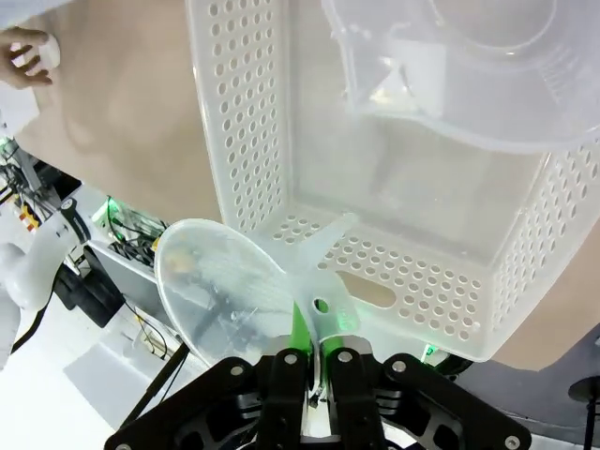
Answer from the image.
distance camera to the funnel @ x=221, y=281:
7.0 in
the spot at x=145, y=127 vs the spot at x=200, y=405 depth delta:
10.4 in
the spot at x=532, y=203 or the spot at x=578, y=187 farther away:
the spot at x=532, y=203
